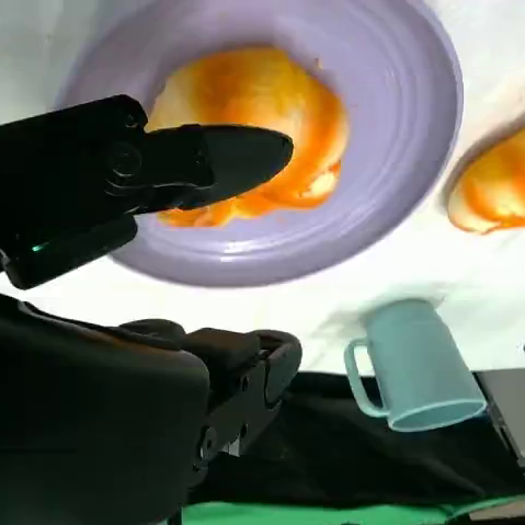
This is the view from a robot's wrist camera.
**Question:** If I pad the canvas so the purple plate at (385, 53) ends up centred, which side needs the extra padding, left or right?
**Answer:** right

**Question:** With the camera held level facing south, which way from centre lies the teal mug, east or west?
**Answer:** west

